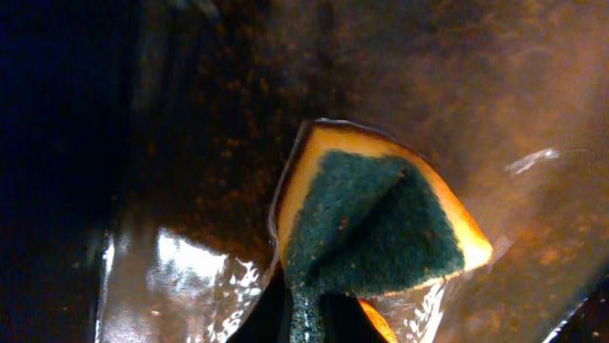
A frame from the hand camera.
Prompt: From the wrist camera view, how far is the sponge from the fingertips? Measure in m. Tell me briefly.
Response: The sponge sits 0.031m from the gripper's fingertips.

